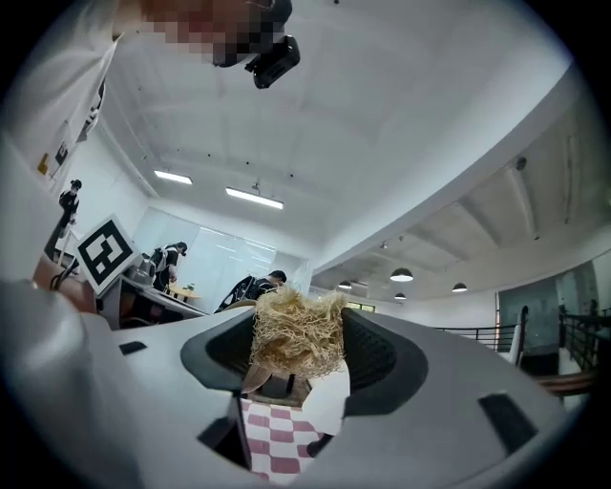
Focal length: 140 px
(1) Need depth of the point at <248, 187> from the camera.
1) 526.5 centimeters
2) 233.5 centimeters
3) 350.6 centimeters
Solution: 3
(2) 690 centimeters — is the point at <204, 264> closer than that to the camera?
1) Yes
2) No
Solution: 1
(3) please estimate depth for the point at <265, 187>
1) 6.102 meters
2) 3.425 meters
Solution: 2
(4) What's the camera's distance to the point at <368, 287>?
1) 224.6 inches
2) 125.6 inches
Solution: 1
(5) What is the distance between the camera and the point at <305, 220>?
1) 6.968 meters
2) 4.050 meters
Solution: 2
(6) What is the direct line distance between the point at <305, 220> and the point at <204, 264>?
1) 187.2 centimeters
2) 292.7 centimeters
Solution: 2
